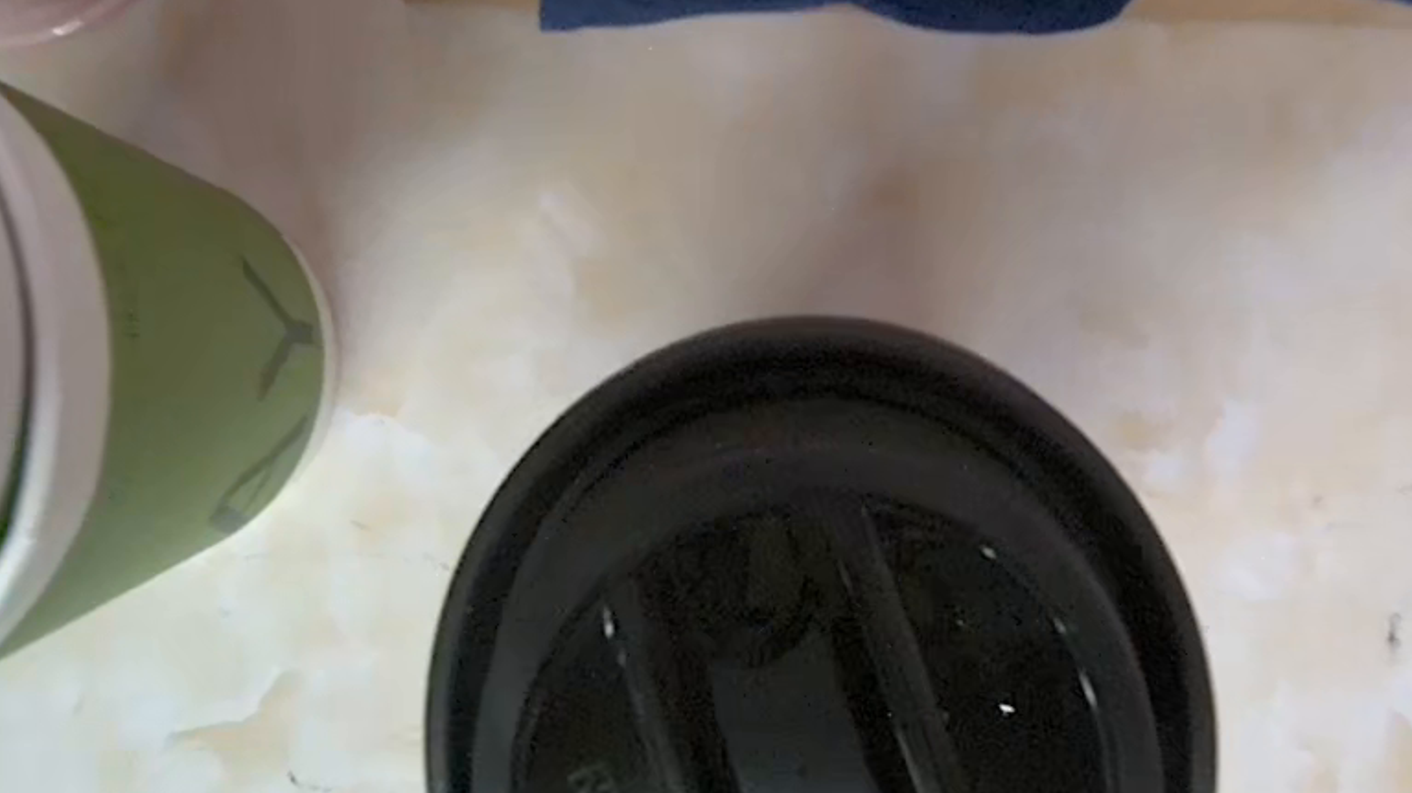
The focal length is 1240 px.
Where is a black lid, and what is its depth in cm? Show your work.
Pixel: (821, 672)
Endpoints: (429, 753), (1212, 753)
Apparent size = 1212 - 429 = 783 px
Real size ~ 8.7 cm
Depth = focal length * real size / apparent size = 1240 * 8.7 / 783 = 13.8 cm
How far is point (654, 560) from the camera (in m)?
0.131
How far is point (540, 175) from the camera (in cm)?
23.9
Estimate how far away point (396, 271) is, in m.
0.239
